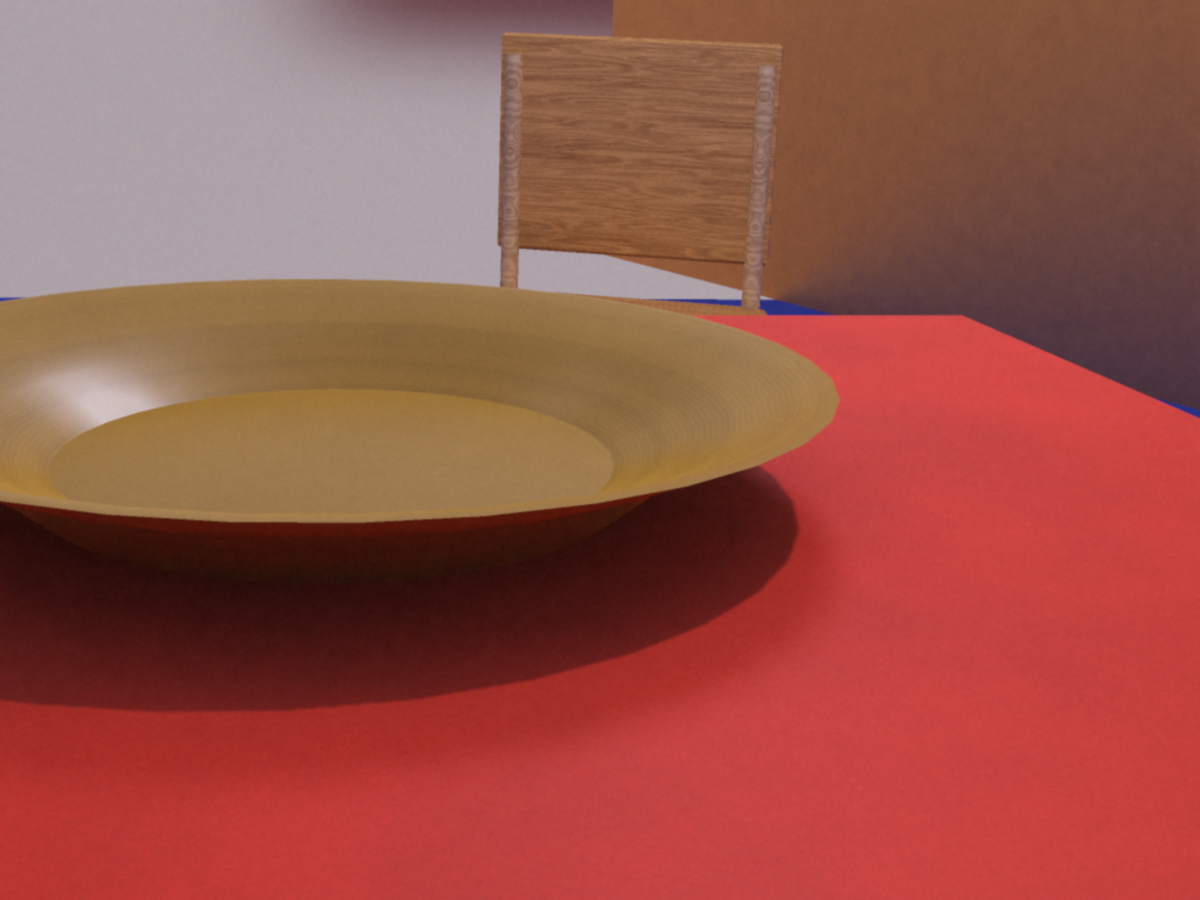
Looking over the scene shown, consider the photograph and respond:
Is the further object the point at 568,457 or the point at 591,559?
the point at 568,457

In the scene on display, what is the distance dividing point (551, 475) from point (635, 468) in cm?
1.3

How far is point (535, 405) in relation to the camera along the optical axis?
0.275 meters

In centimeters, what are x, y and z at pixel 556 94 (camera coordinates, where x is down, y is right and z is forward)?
(-53.5, -6.6, 222.2)

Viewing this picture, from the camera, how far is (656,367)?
0.894 ft

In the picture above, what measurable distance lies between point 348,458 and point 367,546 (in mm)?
56

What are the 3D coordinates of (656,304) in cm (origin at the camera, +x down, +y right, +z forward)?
(-22.2, 8.6, 225.2)

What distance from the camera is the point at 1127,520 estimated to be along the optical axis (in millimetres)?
238

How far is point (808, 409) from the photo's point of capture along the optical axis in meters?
0.222

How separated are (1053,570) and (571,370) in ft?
0.339

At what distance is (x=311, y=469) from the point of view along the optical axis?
233mm

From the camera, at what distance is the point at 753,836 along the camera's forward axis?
0.139 meters

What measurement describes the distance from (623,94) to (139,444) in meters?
2.034

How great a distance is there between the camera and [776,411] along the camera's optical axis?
230mm

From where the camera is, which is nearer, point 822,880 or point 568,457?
point 822,880

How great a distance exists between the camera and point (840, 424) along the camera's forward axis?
0.290m

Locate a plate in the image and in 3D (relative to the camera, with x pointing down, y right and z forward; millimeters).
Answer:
[372, 421], at (-5, -40, 262)

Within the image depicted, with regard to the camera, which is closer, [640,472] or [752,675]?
[752,675]
